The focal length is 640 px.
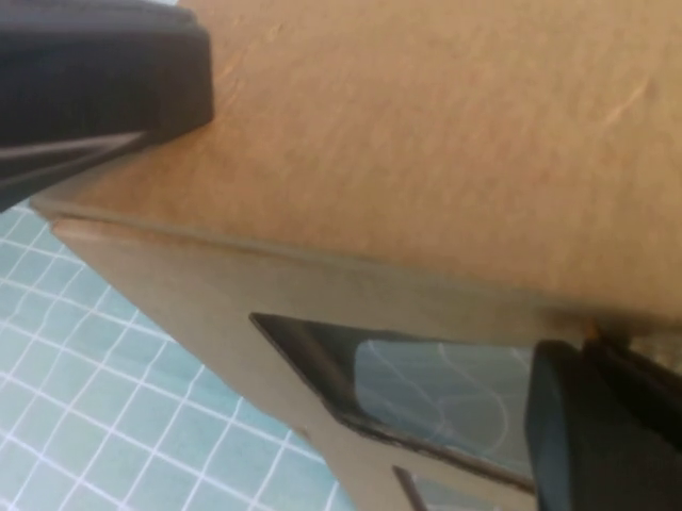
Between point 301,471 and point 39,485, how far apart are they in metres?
0.220

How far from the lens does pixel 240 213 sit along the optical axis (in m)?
0.132

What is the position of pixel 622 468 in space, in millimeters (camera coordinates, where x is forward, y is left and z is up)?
(60, -27, -19)

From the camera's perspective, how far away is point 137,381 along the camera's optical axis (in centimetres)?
52.3

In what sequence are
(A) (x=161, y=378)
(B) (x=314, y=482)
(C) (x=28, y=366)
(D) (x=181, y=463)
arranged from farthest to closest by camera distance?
(C) (x=28, y=366), (A) (x=161, y=378), (D) (x=181, y=463), (B) (x=314, y=482)

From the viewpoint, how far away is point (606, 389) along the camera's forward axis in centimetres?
8.7

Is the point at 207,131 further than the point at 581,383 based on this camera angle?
Yes

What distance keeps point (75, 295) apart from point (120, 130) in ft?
1.733

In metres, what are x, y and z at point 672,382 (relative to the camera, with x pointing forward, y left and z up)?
(0.090, -0.047, -0.017)

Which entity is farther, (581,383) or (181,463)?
(181,463)

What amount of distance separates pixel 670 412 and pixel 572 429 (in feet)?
0.062

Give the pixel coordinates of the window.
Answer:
(449, 394)

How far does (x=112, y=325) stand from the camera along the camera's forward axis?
0.575 m

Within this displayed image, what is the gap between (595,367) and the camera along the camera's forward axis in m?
0.096

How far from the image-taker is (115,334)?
0.566 meters

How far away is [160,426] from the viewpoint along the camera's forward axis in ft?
1.602

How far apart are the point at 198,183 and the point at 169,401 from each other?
392 mm

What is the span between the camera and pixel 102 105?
13.1 centimetres
